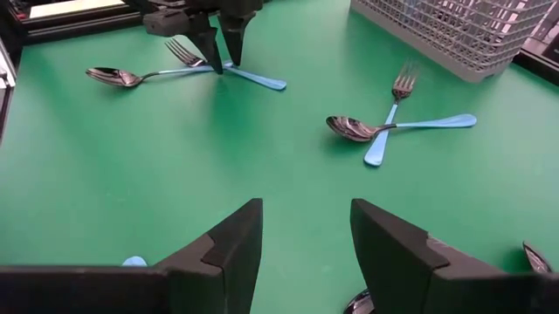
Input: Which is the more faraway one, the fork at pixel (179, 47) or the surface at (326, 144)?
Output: The fork at pixel (179, 47).
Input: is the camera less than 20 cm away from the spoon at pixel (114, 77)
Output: No.
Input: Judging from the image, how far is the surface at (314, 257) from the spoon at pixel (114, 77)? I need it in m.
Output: About 0.348 m.
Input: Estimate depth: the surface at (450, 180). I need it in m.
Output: About 0.305 m.
